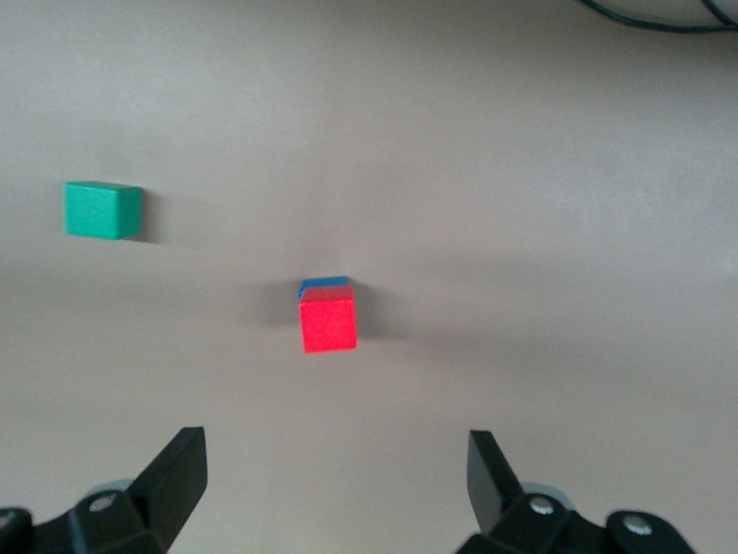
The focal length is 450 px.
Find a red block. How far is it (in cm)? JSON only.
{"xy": [326, 306], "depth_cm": 39.8}
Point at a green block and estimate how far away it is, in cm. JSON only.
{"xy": [104, 210], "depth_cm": 41.4}
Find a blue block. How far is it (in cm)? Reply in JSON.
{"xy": [326, 282], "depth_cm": 47.0}
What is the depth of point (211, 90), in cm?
44.0
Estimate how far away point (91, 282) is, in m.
0.478
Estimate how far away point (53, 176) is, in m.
0.451
